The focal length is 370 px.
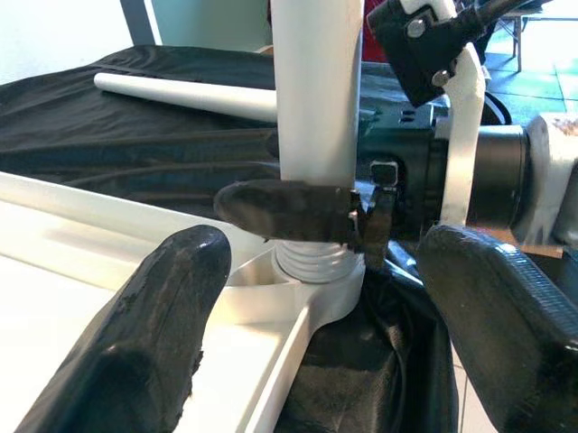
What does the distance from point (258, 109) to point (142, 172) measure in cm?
14.5

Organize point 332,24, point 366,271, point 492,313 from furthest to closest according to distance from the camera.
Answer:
point 366,271 > point 332,24 > point 492,313

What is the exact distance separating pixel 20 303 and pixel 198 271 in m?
0.199

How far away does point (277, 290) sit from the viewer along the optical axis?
186mm

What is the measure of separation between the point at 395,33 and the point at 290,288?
0.125 meters

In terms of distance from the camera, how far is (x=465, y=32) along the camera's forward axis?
5.22 inches

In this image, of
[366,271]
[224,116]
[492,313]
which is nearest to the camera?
[492,313]

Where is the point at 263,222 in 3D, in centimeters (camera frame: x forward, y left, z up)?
(16.2, 1.3, -0.3)

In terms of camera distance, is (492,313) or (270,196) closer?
(492,313)

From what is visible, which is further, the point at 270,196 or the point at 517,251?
the point at 270,196

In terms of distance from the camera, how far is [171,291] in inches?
2.66

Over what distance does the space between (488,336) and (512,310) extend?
0.037ft

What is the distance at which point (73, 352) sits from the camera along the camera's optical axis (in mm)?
59

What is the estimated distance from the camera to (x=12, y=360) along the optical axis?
0.598ft

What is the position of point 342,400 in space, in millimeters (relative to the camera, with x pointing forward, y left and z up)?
(174, -24, -89)

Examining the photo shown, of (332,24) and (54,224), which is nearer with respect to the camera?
(332,24)

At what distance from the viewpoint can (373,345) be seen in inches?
7.75

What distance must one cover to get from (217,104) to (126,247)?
24.1 centimetres

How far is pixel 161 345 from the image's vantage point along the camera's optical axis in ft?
0.203

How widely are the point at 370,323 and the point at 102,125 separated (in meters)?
0.401

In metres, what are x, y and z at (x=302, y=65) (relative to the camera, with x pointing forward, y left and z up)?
(0.144, -0.004, 0.060)

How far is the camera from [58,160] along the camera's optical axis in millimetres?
373

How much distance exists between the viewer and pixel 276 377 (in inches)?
5.96
